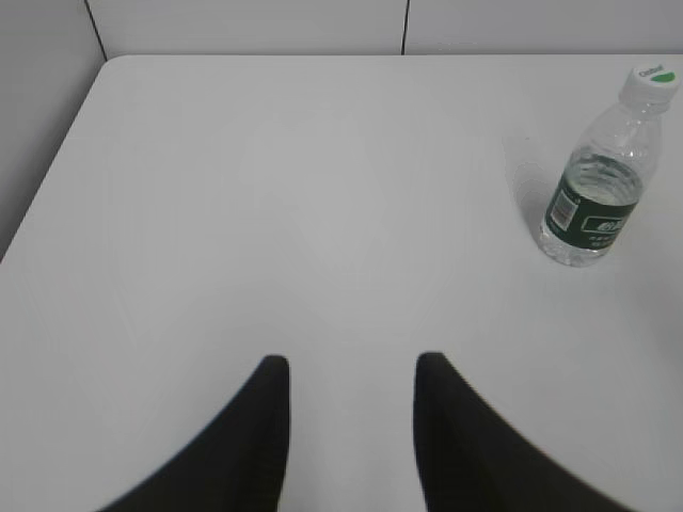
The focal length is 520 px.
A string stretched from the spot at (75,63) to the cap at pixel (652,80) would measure 24 inches.
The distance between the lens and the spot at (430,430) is 4 inches.
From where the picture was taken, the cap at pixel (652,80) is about 14 inches away.
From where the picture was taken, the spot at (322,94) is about 25 inches away.
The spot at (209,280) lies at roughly 18 inches from the camera.
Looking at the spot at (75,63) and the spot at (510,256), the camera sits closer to the spot at (510,256).
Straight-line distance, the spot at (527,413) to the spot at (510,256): 6 inches.
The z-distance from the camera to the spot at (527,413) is 15 inches.
